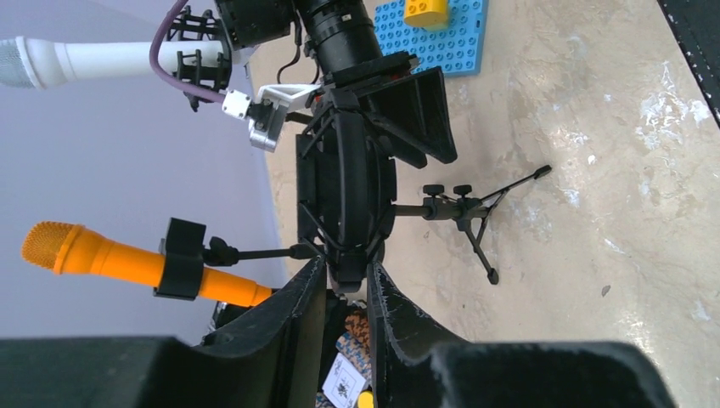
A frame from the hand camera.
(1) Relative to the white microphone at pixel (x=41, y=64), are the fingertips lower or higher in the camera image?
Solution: lower
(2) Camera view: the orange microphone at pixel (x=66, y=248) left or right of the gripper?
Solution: left
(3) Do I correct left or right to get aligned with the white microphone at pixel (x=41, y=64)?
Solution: left
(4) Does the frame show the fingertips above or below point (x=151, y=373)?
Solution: above
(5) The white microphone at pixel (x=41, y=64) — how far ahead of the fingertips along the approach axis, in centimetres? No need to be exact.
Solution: approx. 26 cm
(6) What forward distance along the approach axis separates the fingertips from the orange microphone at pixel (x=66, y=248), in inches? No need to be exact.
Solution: approx. 4 in
